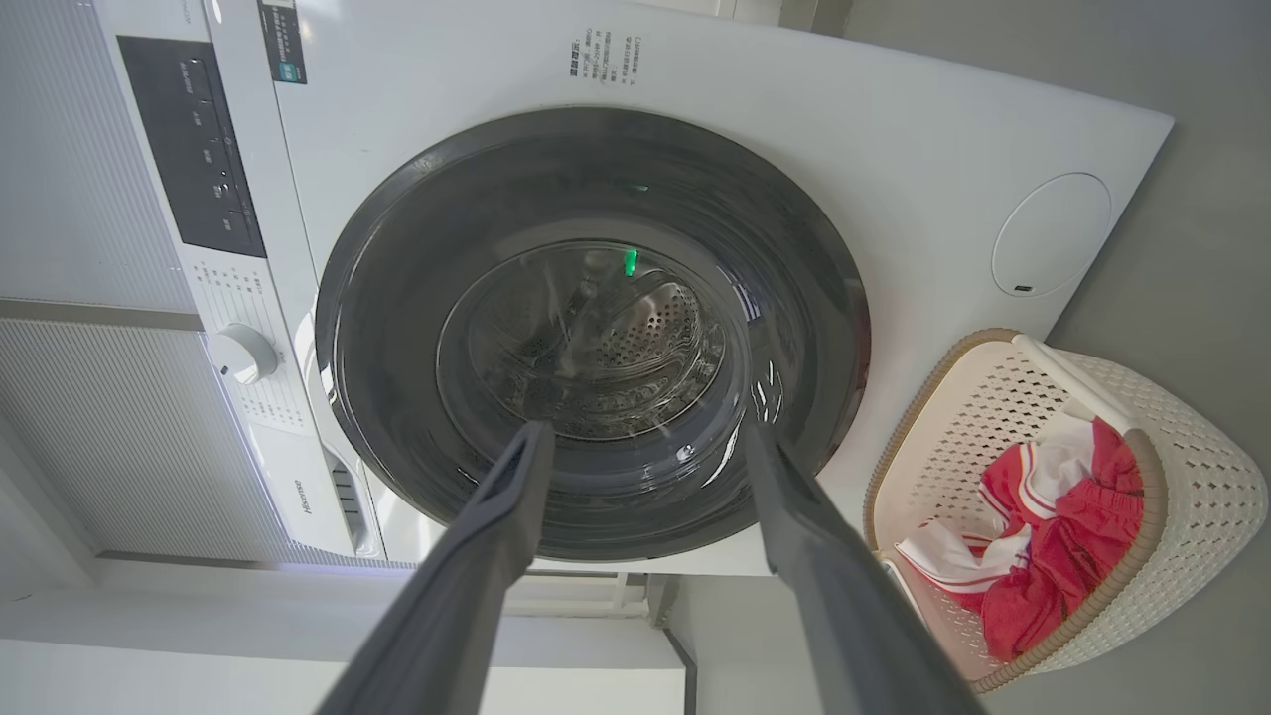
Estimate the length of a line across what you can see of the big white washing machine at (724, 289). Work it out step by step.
Real size ≈ 76.6 cm
Endpoints: (186, 272), (1067, 300)
Apparent size = √((1067 - 186)² + (300 - 272)²) = 881 px
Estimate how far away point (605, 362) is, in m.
0.496
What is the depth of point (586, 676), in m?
1.471
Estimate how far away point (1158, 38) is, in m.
0.385
